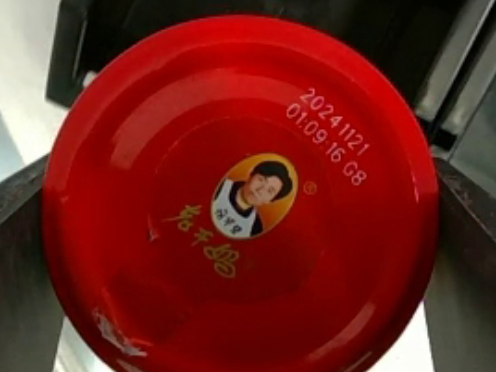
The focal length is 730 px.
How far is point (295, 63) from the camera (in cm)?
12.2
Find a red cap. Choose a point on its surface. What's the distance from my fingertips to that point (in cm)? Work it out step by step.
Where the fingertips would meet: at (246, 170), depth ≈ 14.9 cm
Red cap: at (243, 191), depth ≈ 12.1 cm
Forward = object depth − fingertip depth = 12.1 − 14.9 = -2.8 cm
Right of the fingertips ≈ 0.0 cm
Down from the fingertips ≈ 0.0 cm
Distance = √(forward² + right² + down²) = √((-2.8)² + 0.0² + 0.0²) = 2.8 cm
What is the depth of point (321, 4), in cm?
29.7
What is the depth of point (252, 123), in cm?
12.2
